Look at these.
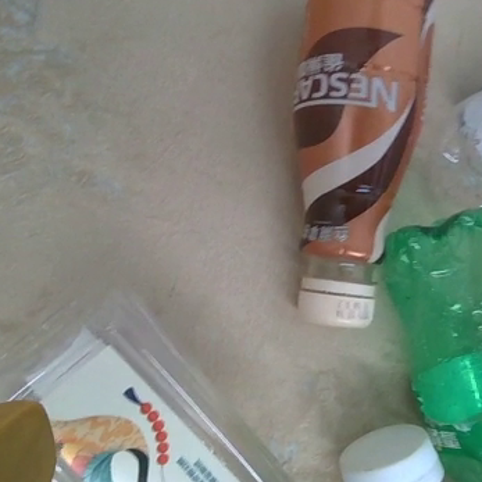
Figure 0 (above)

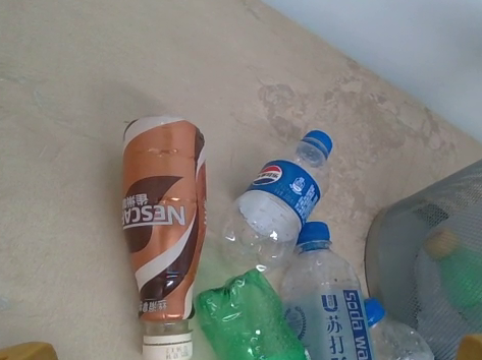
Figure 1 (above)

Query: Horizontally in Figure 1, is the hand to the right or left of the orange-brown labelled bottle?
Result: Right.
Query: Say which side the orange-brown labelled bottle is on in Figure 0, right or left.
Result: Right.
